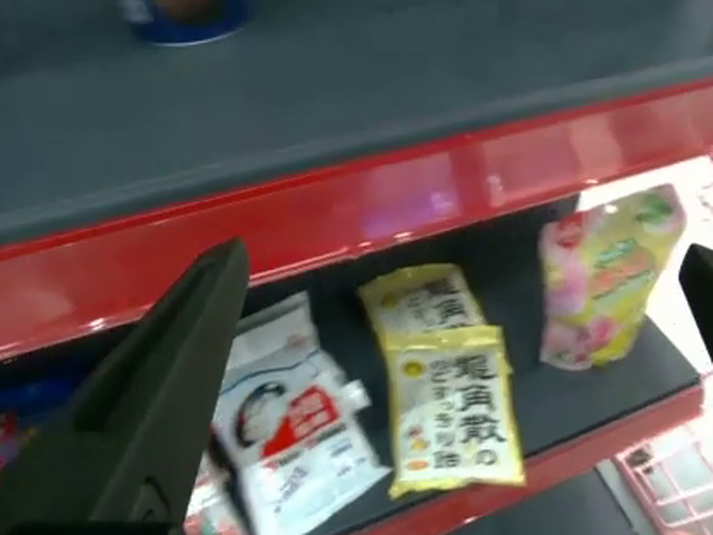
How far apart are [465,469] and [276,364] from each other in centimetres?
22.5

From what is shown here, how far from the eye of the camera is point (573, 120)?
0.839ft

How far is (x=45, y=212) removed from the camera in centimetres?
22.9

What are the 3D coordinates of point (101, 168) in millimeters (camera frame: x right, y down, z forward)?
(-104, -41, 248)

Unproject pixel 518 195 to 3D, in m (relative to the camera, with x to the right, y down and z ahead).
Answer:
(0.076, -0.033, 0.259)

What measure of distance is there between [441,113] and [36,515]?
22.1cm

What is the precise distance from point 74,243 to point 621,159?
0.799 feet

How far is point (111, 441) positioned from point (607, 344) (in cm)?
61.1

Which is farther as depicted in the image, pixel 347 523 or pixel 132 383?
pixel 347 523

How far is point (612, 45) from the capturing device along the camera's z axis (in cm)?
28.9

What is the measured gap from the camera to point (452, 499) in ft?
1.772

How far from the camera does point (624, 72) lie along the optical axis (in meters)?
0.265

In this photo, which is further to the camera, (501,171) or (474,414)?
(474,414)

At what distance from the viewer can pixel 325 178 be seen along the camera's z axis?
0.780 feet

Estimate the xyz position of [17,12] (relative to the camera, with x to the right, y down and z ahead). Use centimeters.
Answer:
(-21.9, -16.6, 40.3)

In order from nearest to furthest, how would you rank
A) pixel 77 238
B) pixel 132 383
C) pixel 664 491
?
pixel 132 383, pixel 77 238, pixel 664 491

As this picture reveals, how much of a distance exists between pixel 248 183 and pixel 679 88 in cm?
21.3

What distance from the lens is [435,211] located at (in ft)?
0.827

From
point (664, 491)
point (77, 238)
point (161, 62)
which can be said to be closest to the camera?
point (77, 238)

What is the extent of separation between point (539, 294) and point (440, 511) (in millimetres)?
302

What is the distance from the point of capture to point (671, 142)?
27.1 cm

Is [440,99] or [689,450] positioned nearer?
[440,99]

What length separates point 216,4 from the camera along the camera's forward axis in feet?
1.062
